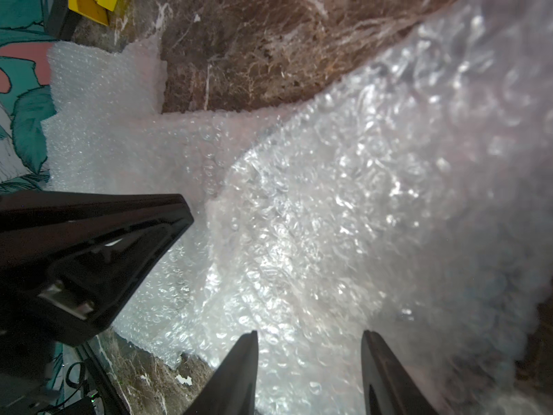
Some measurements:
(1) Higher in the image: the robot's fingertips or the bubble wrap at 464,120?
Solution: The bubble wrap at 464,120
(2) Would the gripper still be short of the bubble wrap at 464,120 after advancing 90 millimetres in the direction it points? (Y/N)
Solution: N
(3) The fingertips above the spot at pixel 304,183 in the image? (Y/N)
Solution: N
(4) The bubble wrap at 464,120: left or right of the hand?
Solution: Right
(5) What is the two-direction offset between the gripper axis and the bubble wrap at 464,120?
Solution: Right 62 millimetres, then up 77 millimetres
